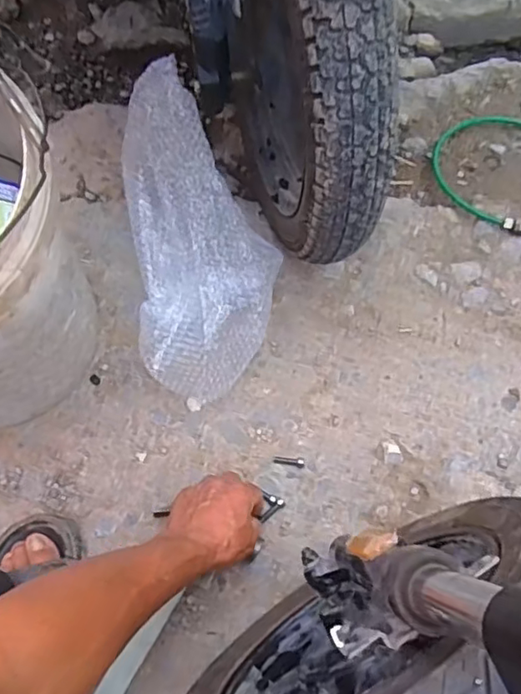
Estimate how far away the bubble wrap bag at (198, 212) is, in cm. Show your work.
Edge pixels: (171, 54), (204, 403)
Real size: about 42.6 cm
Size in the image = sqrt((204 - 171)^2 + (403 - 54)^2) = 351 px
Focal length: about 580 px
Distance from the camera = focal length * real size / size in the image = 580 * 42.6 / 351 = 70.4 cm
